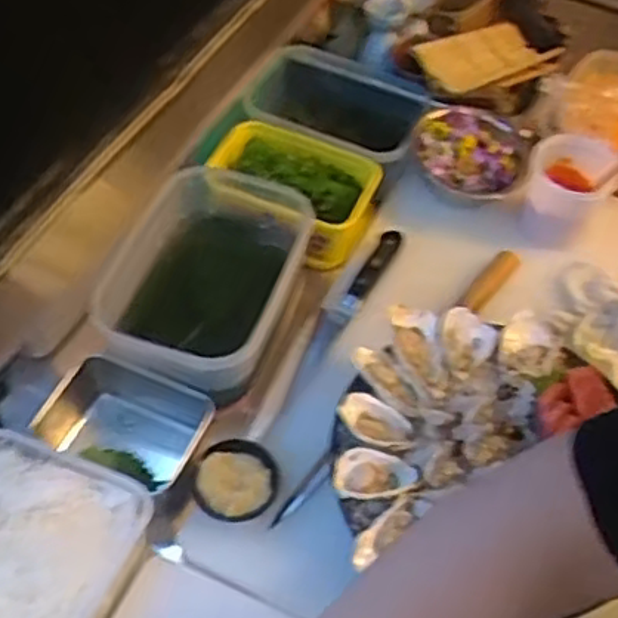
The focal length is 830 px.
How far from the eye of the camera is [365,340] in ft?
2.761

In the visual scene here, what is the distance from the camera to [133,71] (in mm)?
384

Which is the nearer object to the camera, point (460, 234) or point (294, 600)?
point (294, 600)

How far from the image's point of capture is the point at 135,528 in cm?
66.5

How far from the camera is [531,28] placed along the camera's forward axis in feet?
3.358

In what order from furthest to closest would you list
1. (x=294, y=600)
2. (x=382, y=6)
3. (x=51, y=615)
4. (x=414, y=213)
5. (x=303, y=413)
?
(x=382, y=6)
(x=414, y=213)
(x=303, y=413)
(x=294, y=600)
(x=51, y=615)

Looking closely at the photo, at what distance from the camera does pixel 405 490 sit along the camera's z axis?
648 millimetres

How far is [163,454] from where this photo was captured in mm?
762

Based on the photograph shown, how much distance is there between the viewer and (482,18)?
100.7cm

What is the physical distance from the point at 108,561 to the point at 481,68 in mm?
671

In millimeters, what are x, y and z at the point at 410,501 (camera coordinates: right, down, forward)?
(80, 152, 646)

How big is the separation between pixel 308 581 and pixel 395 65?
602mm

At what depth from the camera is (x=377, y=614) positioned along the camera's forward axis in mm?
440

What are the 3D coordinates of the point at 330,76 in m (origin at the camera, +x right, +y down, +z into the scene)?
(0.026, -0.274, 0.983)

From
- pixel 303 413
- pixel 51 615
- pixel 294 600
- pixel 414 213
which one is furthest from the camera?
pixel 414 213

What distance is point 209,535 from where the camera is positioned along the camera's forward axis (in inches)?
27.19

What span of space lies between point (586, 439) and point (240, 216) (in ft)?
1.730

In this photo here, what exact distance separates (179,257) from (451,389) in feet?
1.075

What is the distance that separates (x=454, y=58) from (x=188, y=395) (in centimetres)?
49.6

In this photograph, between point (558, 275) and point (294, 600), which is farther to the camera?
point (558, 275)

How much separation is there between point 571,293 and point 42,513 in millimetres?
553

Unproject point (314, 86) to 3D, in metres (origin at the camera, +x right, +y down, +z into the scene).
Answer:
(0.007, -0.262, 0.986)

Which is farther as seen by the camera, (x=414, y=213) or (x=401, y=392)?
(x=414, y=213)
